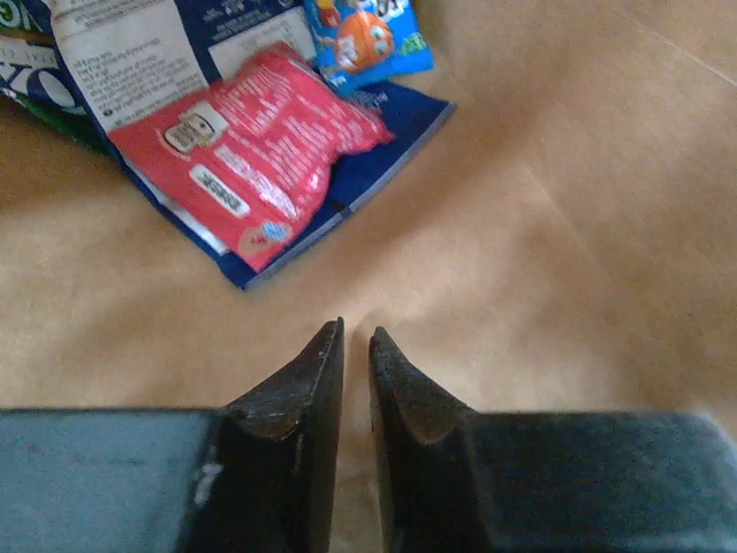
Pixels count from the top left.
The depth of the spot at pixel (47,154) is 8 inches.
In terms of distance to the camera, between the spot at pixel (17,349) and the spot at pixel (99,248) the larger belongs to the spot at pixel (99,248).
The z-distance from the camera to the spot at pixel (658,317) is 6 inches.
The camera is separated from the spot at pixel (301,266) by 7 inches.
The image puts the spot at pixel (384,325) at a depth of 6 inches.
